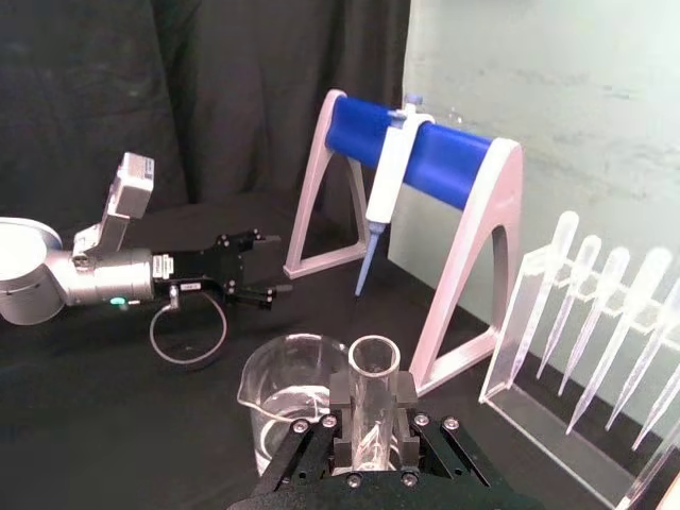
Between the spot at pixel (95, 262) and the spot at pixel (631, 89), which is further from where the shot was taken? The spot at pixel (631, 89)
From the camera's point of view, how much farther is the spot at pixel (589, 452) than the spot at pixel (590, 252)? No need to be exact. 7 centimetres
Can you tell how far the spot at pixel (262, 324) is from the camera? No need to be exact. 56 centimetres
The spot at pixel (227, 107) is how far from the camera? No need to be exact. 83 centimetres
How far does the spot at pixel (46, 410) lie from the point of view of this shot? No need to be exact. 43 centimetres
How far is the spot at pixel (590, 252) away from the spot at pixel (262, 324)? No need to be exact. 39 centimetres
